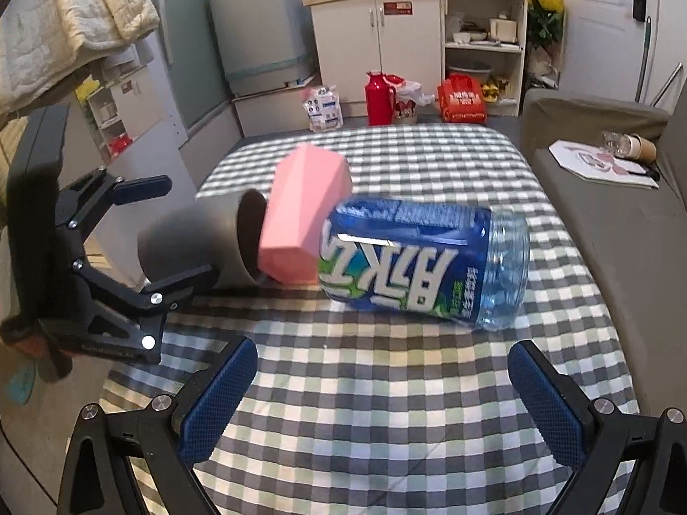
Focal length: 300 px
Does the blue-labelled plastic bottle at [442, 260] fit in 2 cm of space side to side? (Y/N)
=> N
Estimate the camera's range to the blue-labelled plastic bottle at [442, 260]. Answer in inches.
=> 5.6 in
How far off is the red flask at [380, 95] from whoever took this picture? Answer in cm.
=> 127.0 cm
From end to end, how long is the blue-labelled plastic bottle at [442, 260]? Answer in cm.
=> 10.8 cm
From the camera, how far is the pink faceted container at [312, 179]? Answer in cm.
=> 20.9 cm
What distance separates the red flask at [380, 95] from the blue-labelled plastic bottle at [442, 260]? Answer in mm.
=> 1347 mm
